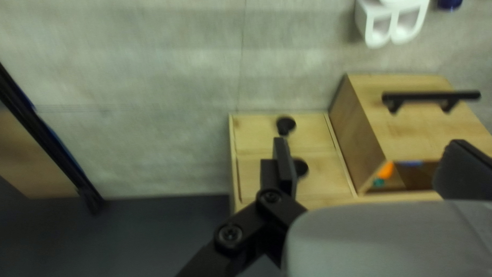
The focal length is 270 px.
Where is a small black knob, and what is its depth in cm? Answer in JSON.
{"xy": [286, 122], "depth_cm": 41.2}
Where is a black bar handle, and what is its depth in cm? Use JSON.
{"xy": [393, 99], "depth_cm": 33.4}
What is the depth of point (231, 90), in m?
0.418
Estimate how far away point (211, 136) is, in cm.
50.4
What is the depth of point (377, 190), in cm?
38.8
